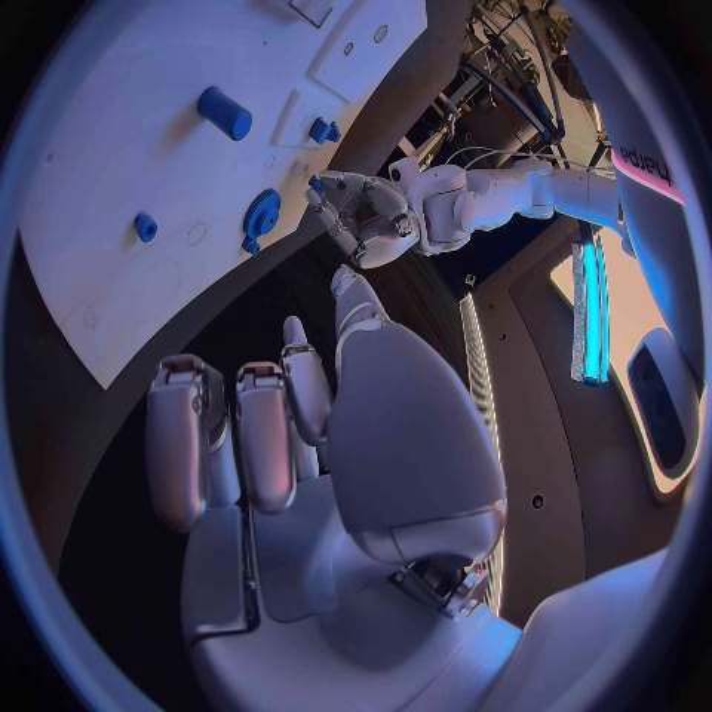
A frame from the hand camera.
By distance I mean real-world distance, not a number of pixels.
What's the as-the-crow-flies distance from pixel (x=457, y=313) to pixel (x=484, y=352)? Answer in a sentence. In the real scene, pixel (x=457, y=313) and pixel (x=484, y=352) are separated by 2.4 ft, point to point.
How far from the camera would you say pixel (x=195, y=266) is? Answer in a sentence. Pixel (x=195, y=266) lies at roughly 0.6 ft from the camera.
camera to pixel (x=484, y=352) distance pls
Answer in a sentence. Pixel (x=484, y=352) lies at roughly 7.1 ft from the camera.
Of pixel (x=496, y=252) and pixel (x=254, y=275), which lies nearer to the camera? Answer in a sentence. Of pixel (x=496, y=252) and pixel (x=254, y=275), the shallower in depth is pixel (x=254, y=275).
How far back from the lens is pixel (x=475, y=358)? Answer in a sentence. From the viewpoint of this photo, pixel (x=475, y=358) is 7.4 ft away.
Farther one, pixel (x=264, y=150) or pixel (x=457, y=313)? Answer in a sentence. Ranking pixel (x=264, y=150) and pixel (x=457, y=313) by depth, the farther comes out as pixel (x=457, y=313).
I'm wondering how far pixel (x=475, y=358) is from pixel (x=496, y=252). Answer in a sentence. Between pixel (x=496, y=252) and pixel (x=475, y=358), the distance is 5.1 ft.
